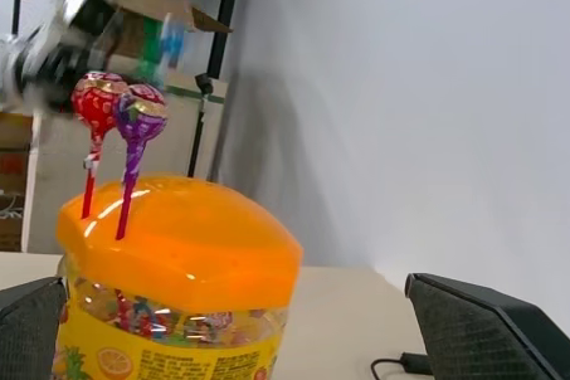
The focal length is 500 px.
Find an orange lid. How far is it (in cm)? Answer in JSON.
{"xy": [200, 251], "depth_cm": 24.5}
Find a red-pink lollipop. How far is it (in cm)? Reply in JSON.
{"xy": [96, 93], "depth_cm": 23.7}
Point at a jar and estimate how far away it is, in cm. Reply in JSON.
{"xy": [171, 326], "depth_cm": 24.4}
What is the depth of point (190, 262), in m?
0.241
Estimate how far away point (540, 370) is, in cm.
6.4
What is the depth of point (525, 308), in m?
0.075
